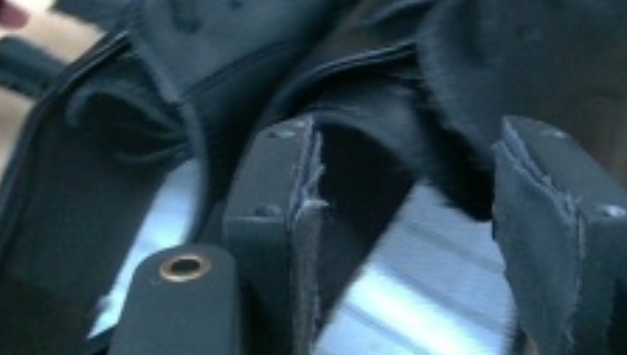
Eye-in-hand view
Of the two, the surface at (591, 198) and the surface at (622, 21), which one is farther back?
Answer: the surface at (622, 21)
The surface at (231, 15) vs the surface at (37, 257): is the first one nearer the camera?
Answer: yep
Say the depth of the surface at (560, 176). I need it in centimetres.
Answer: 7.8 centimeters
i need the depth for the surface at (60, 221)
I need it in centimetres.
Answer: 24.7 centimeters
